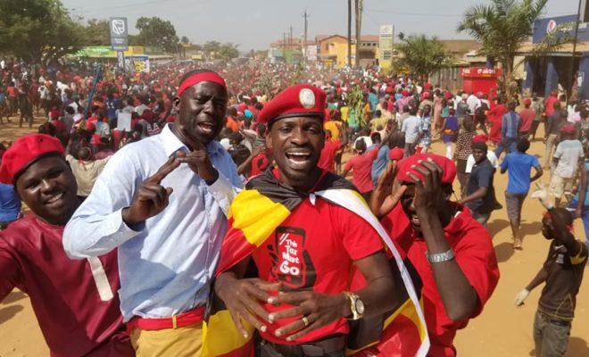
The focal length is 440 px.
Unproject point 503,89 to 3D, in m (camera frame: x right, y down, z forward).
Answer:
(8.87, -3.76, 18.72)

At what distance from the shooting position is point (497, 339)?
4.85 m

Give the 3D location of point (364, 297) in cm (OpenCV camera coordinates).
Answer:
(27, 46, 172)

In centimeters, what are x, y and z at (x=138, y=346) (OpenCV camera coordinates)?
(-79, 85, 223)

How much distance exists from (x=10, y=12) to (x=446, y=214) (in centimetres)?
3559

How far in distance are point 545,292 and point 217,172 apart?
3.32 m

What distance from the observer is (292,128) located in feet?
6.49

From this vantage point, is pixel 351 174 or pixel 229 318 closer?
pixel 229 318

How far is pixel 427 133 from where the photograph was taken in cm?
1270

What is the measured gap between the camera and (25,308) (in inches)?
229

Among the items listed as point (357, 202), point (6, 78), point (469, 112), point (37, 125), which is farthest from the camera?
point (6, 78)

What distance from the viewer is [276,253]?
2.03m

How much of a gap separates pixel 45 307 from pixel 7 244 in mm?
372

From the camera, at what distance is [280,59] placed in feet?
222

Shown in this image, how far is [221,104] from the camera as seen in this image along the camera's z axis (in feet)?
7.86

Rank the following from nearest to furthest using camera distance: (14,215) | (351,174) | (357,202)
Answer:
1. (357,202)
2. (14,215)
3. (351,174)

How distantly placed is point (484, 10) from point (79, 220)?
19040 millimetres

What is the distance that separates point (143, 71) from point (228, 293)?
36382 millimetres

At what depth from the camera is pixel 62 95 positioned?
20172mm

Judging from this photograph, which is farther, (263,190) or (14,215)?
(14,215)

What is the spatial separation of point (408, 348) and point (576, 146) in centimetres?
777

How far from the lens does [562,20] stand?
2645cm

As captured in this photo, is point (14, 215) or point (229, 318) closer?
point (229, 318)
